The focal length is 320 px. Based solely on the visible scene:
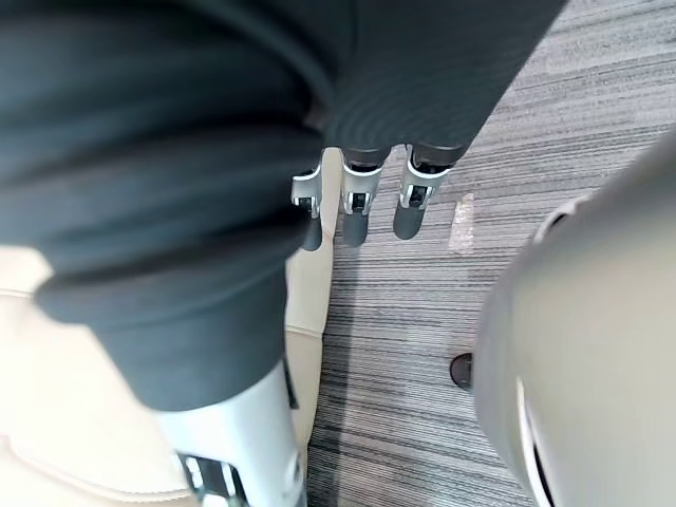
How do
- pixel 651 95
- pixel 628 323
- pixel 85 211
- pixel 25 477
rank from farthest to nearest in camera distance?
pixel 651 95
pixel 25 477
pixel 628 323
pixel 85 211

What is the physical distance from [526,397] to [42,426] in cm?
46.7

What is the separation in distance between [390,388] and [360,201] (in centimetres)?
48.3

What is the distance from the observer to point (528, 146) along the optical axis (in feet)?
1.845

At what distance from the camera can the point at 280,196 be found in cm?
6.1

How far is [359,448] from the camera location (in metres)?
0.567

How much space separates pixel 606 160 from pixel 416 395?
492mm

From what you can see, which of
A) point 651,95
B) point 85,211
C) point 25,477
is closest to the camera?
point 85,211

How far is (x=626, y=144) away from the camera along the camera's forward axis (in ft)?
1.646

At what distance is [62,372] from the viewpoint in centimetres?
34.6

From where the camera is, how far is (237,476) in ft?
0.213

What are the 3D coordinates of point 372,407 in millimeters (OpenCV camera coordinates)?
(76, 252, 574)

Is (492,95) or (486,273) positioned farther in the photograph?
(486,273)

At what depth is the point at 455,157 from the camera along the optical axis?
0.371 feet

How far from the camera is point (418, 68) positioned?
61 mm

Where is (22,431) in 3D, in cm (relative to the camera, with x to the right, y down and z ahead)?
(-34.8, 18.7, 35.5)

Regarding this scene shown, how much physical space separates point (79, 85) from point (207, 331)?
0.125 feet

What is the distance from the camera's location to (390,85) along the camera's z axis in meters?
0.064

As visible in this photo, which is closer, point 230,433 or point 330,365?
point 230,433

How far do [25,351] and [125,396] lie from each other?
178mm

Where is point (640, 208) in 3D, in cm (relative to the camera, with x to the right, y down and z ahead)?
(7.9, -1.5, 8.1)

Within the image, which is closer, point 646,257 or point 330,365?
point 646,257

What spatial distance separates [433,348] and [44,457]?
0.533m
